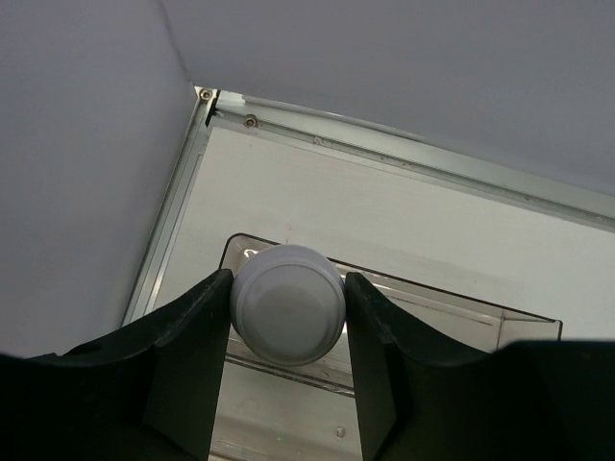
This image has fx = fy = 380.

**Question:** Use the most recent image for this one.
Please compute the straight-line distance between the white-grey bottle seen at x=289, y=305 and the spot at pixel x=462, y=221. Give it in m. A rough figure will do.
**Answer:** 0.25 m

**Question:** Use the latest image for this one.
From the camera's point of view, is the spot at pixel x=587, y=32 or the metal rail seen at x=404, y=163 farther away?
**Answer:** the metal rail seen at x=404, y=163

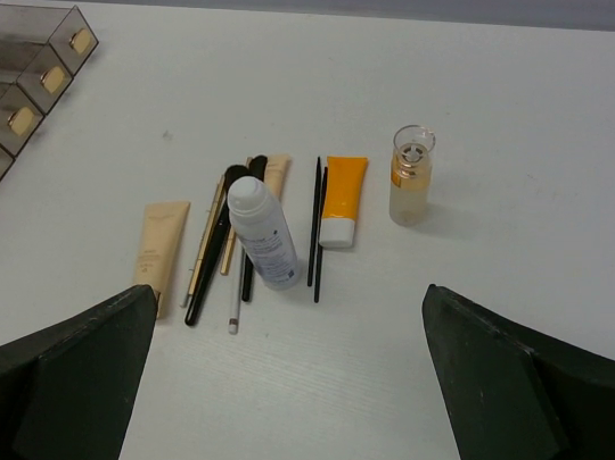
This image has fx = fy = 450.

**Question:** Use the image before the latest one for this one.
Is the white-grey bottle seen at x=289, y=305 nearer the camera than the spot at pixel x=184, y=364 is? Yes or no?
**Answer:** no

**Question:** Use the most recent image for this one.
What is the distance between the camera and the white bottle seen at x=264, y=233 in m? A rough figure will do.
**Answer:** 0.35 m

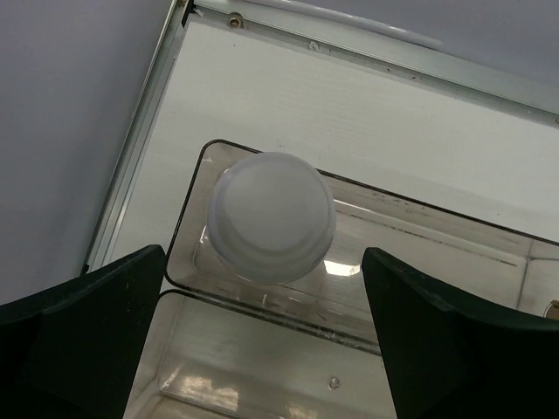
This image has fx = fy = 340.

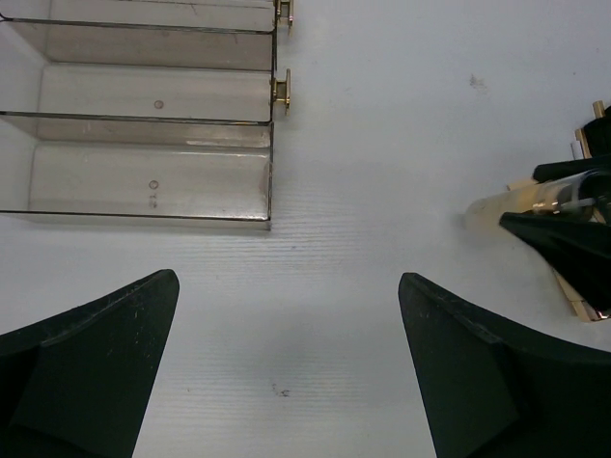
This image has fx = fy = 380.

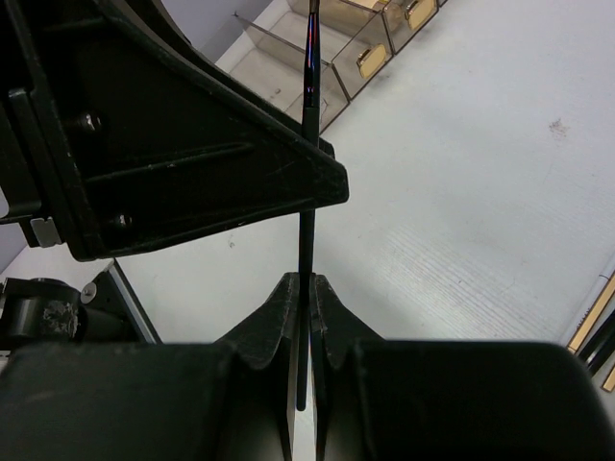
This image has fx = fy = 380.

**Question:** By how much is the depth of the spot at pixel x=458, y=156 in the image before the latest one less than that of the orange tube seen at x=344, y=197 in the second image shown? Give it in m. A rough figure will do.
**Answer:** 0.10 m

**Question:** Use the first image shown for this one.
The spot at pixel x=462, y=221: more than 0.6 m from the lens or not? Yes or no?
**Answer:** no

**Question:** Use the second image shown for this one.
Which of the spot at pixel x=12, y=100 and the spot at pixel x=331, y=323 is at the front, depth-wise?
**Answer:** the spot at pixel x=331, y=323

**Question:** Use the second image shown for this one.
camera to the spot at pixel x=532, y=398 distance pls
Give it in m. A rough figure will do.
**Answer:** 0.08 m

